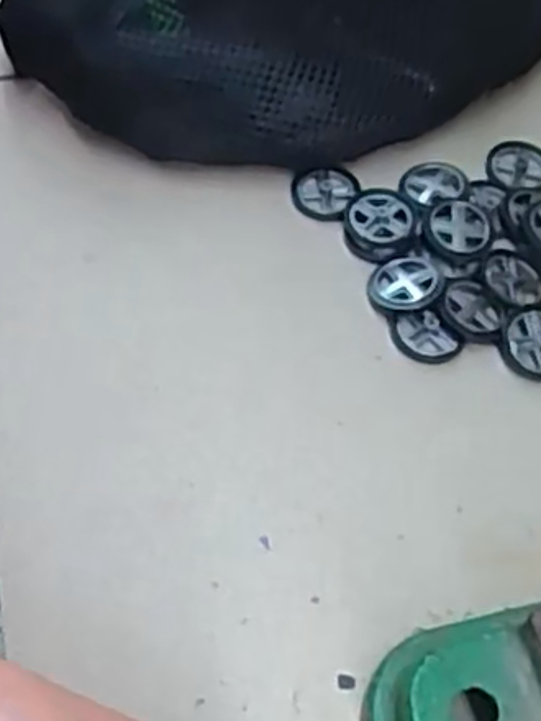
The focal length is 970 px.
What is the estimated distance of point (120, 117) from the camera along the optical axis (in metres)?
0.379

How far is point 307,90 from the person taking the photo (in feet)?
1.210

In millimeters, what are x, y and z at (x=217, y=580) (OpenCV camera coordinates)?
(-16, 66, 303)

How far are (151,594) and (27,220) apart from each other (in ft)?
0.523

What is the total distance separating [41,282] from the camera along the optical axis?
358 millimetres

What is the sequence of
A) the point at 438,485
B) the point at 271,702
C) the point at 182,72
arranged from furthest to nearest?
the point at 182,72 > the point at 438,485 > the point at 271,702

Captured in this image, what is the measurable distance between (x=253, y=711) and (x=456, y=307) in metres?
0.153

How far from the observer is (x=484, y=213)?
1.238ft

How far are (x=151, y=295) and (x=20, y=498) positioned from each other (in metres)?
0.087

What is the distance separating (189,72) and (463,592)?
0.679 ft

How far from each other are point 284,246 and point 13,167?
0.120 m

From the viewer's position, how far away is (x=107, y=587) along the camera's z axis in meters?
0.300

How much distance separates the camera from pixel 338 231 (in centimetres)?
37.5

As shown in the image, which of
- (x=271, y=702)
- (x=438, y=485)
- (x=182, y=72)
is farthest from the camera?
(x=182, y=72)

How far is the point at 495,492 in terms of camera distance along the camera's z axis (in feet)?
1.061

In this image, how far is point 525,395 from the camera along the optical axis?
34.4 centimetres

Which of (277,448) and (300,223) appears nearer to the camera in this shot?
(277,448)

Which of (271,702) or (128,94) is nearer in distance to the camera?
(271,702)

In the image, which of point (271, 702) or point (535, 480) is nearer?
point (271, 702)

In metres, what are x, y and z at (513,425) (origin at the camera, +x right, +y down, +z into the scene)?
(0.082, 0.021, 0.337)

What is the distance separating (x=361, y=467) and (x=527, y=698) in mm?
87

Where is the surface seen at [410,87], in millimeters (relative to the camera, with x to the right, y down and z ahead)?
(58, -112, 390)

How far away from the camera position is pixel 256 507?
1.037 feet
